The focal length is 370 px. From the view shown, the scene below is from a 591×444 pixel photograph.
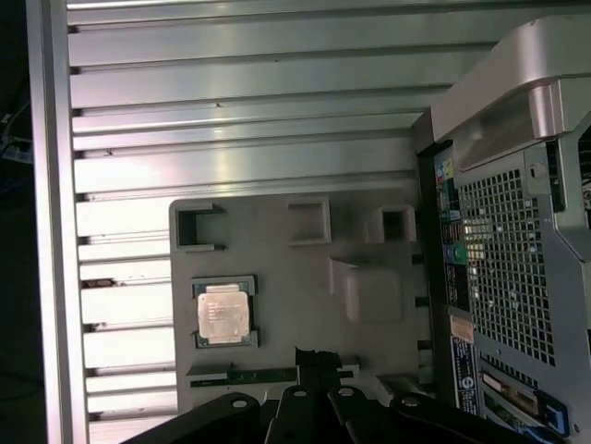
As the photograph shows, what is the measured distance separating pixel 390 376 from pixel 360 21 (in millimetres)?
330

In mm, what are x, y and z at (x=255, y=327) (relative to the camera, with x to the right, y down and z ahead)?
(-34, 89, 326)

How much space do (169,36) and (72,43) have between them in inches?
3.56

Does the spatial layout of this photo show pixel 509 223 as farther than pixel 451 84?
No

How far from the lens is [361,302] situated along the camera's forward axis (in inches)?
7.53

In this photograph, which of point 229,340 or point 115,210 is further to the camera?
point 115,210

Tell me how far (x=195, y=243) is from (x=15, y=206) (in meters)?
1.12

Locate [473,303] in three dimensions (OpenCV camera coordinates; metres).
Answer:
(0.137, 0.059, 0.279)

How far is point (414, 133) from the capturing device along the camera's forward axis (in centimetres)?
32.8

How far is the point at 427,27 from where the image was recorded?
34.5 cm

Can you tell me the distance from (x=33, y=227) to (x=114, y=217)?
40.21 inches

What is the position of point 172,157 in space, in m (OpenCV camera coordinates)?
(-0.112, -0.064, 0.337)

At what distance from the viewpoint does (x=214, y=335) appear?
0.31 metres

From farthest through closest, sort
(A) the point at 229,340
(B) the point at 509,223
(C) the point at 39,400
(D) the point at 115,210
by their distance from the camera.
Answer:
(C) the point at 39,400, (D) the point at 115,210, (A) the point at 229,340, (B) the point at 509,223

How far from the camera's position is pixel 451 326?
0.32 metres

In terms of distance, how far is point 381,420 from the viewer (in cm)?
9.8

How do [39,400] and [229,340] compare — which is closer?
[229,340]

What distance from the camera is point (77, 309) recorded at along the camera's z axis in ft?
1.08

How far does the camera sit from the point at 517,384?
229mm

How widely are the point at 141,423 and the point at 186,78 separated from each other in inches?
12.54

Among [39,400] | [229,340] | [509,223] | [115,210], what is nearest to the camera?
[509,223]

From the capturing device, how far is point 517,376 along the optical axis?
22.8 centimetres

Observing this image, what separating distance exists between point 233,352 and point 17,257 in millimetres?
1137
